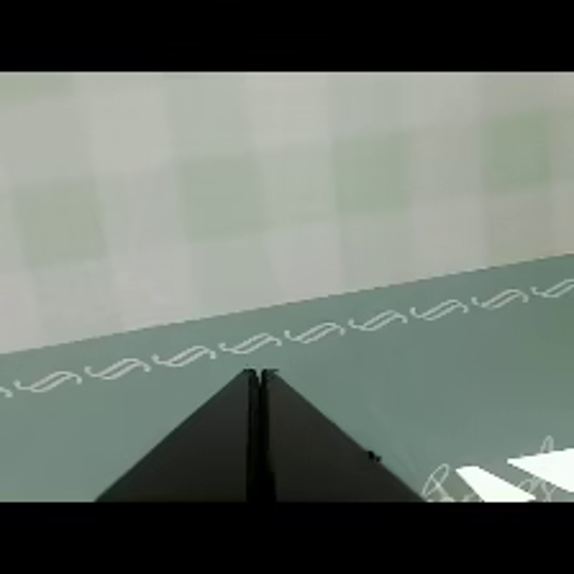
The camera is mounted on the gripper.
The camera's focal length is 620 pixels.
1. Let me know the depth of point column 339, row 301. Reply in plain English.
Roughly 33 centimeters.
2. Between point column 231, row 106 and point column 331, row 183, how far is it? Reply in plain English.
The distance is about 6 centimeters.
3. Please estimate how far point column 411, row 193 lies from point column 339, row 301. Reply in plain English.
About 7 centimeters.
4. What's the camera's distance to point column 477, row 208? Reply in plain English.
Roughly 33 centimeters from the viewpoint.
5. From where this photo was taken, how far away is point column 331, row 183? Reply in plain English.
It's 32 centimeters away.
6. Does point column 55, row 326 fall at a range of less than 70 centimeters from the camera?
yes
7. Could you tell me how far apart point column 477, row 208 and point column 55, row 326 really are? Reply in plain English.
~23 centimeters
